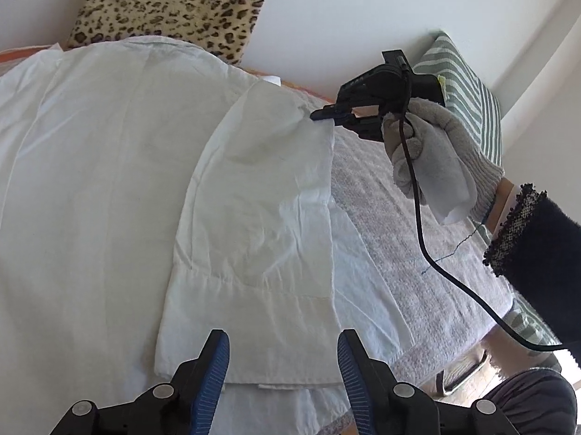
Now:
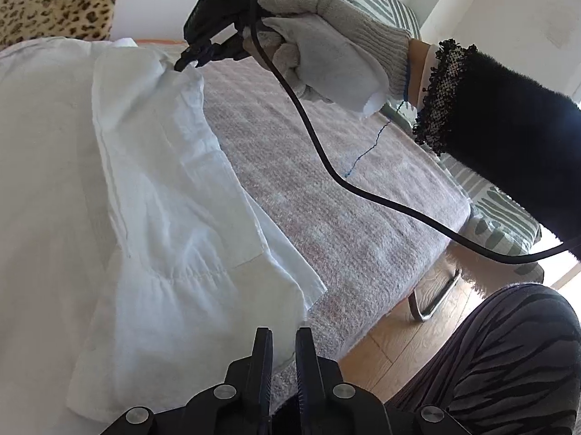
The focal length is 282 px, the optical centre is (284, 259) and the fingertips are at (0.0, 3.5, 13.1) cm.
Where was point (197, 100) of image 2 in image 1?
[326, 155]
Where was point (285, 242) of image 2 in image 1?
[393, 302]
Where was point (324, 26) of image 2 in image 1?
[446, 140]
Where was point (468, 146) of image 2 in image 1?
[521, 276]
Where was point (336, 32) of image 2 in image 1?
[453, 148]
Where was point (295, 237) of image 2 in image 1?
[398, 301]
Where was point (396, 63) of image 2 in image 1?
[487, 190]
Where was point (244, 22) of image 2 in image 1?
[389, 109]
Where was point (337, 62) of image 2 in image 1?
[447, 168]
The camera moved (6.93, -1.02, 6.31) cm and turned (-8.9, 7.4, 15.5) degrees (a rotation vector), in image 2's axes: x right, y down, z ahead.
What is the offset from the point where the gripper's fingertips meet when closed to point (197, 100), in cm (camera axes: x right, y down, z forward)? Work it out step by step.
Match in image 1: (326, 155)
Lens distortion: too large to triangulate
Depth ≈ 23.3 cm
Right of the camera ≈ -8.5 cm
Down from the camera ≈ -15.5 cm
From the fingertips = (right, down, depth) - fingertips = (-8.5, -15.5, 23.3) - (0.0, 3.5, 13.1) = (-8.5, -19.0, 10.2) cm
Between the fingers? no
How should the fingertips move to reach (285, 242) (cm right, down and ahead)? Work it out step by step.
Match in image 1: (393, 302)
Lens distortion: too large to triangulate
Depth ≈ 19.0 cm
Right of the camera = (x - centre x) · depth / focal length = (285 - 284) · 19.0 / 282 = 0.1 cm
Down from the camera = (y - centre y) · depth / focal length = (242 - 259) · 19.0 / 282 = -1.1 cm
From the fingertips = (right, down, depth) - fingertips = (0.1, -1.1, 19.0) - (0.0, 3.5, 13.1) = (0.1, -4.6, 5.9) cm
Between the fingers? no
